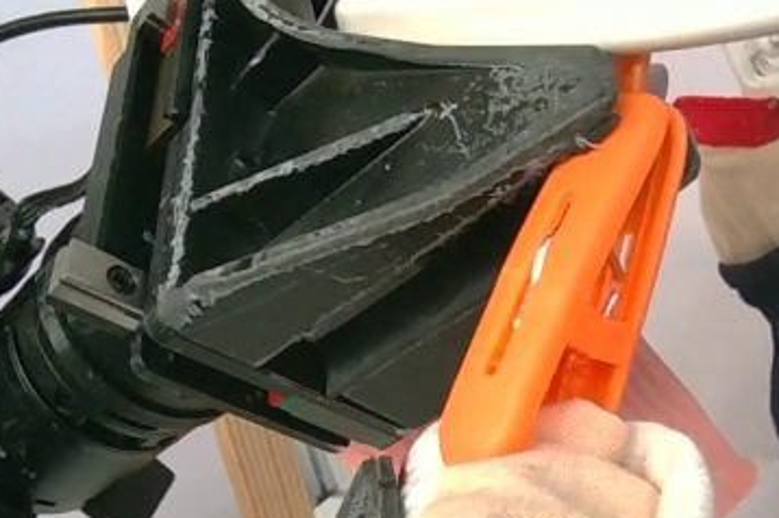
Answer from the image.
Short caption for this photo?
Close-up of a worn black robot gripper

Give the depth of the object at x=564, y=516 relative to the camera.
The depth is 10.2cm.

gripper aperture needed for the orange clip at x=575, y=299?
The orange clip at x=575, y=299: about 2.1cm.

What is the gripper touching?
It seems to be touching an orange plastic object with long slots in it.

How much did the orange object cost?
Can't tell from the photo.

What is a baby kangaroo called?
A joey

